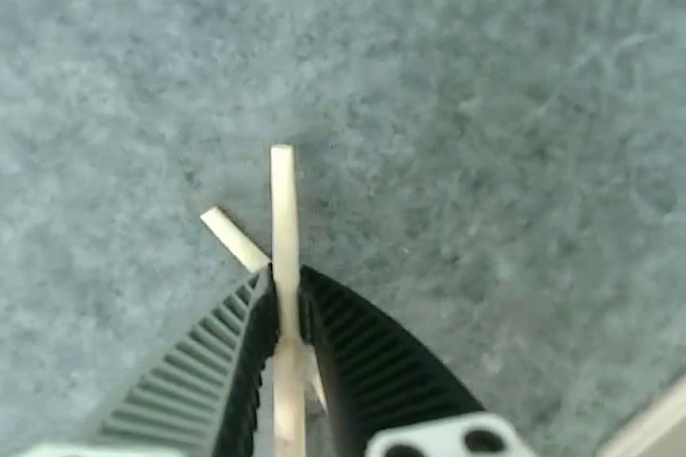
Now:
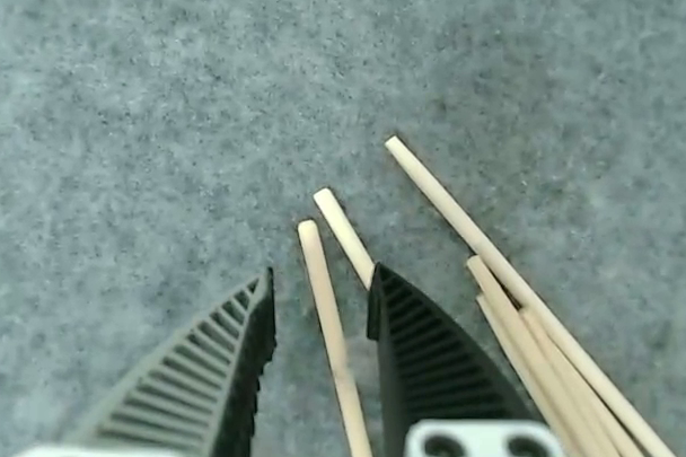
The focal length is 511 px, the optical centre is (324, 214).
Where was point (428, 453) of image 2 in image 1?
on the gripper
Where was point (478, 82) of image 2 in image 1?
[374, 106]
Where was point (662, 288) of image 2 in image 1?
[568, 362]
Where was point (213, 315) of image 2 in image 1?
on the gripper
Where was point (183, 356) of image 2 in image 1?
on the gripper
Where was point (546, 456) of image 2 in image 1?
on the gripper
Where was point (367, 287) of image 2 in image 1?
hidden
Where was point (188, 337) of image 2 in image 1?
on the gripper
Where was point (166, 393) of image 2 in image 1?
on the gripper
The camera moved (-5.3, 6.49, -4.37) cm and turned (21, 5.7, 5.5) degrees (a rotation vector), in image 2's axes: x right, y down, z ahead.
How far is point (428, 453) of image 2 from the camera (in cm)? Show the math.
Same point in image 1: it moves with the camera, so can't triangulate
Depth by eye ≈ 7.6 cm
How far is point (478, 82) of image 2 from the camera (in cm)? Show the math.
Same point in image 1: (374, 106)
Lens distortion: small
Corrected for the turn = (374, 106) rotated by (-21, -5.7, -5.5) degrees = (321, 294)
Shift in y = 294 - 82 = 212 px
Pixels from centre = 294 - 214 = 80 px
Depth = (focal length × move down - pixels from centre × move ahead) / shift = (511 × 6.49 - 80 × (-4.37)) / 212 = (3316.39 - (-349.6)) / 212 = 3665.99 / 212 = 17.3 cm
